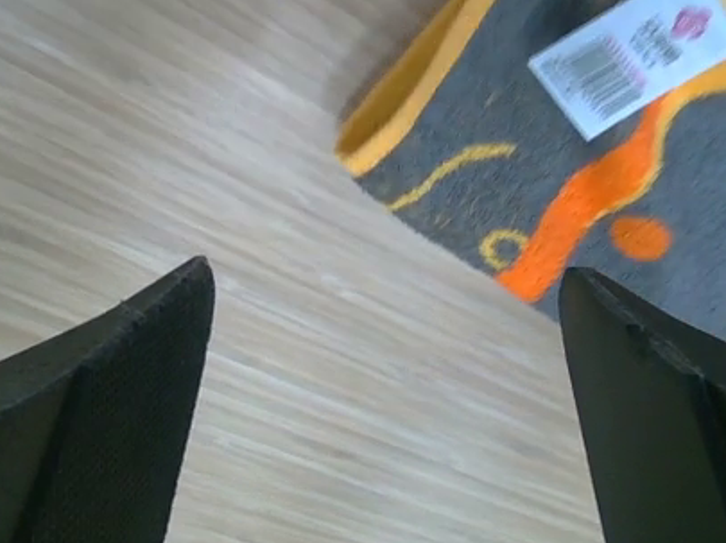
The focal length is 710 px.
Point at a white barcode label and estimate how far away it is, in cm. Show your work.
Position in the image: (667, 33)
Endpoints: (556, 100), (719, 2)
Apparent size = √((719 - 556)² + (100 - 2)²) = 190 px
Physical size ≈ 4.8 cm
Distance from the camera = focal length · physical size / apparent size = 710 · 4.8 / 190 = 17.9 cm
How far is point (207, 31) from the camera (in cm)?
19.3
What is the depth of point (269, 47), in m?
0.197
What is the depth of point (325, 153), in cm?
21.6
